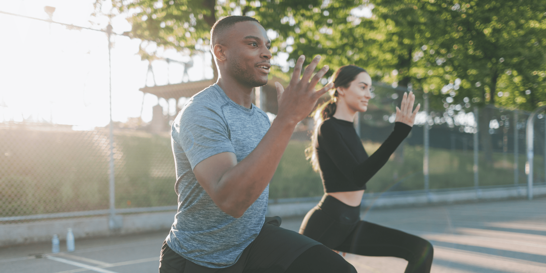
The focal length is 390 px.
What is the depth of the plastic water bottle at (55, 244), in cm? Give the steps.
Edge pixels: (55, 234), (55, 253)
Actual size ~ 28.3 cm
Size in pixels = 253 - 234 = 19 px
Depth = focal length * actual size / size in pixels = 390 * 28.3 / 19 = 580.9 cm
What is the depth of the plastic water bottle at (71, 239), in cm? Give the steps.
Edge pixels: (69, 227), (71, 251)
Actual size ~ 36.8 cm
Size in pixels = sqrt((71 - 69)**2 + (251 - 227)**2) = 24 px
Depth = focal length * actual size / size in pixels = 390 * 36.8 / 24 = 598.0 cm
